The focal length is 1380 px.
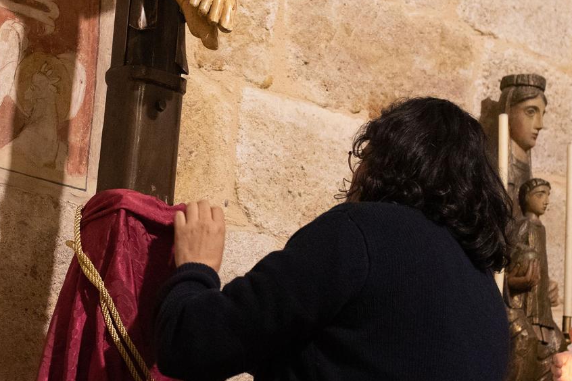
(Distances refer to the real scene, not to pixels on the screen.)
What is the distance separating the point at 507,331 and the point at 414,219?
0.25 meters

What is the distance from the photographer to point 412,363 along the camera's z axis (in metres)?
1.93

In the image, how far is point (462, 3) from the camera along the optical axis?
423cm

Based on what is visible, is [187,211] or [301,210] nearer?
[187,211]

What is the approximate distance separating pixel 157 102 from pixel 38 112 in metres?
0.54

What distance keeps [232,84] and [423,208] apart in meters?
1.50

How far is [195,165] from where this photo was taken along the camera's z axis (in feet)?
11.1

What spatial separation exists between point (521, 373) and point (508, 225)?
5.60ft

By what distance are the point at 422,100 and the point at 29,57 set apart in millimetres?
1141

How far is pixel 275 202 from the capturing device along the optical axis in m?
3.58

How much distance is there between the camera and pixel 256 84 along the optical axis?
3.57 meters

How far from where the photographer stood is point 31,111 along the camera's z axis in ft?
9.83

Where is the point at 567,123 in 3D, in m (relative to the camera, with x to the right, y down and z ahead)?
(0.94, -0.22, 4.57)

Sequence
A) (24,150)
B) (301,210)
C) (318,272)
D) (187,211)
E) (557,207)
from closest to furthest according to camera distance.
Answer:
(318,272), (187,211), (24,150), (301,210), (557,207)

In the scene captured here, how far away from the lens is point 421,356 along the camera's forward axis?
1.93 m

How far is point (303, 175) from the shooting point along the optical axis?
3.66 meters

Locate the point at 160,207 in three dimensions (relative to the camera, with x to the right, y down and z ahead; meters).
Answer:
(-0.22, 0.03, 2.41)

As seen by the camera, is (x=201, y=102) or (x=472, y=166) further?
(x=201, y=102)

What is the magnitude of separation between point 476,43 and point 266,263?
8.11 feet

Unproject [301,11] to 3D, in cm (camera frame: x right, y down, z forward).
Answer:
(4, -49, 372)

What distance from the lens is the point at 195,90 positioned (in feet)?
11.1

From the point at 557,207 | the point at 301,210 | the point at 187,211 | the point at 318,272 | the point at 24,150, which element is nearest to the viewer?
the point at 318,272

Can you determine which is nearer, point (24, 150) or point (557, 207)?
point (24, 150)
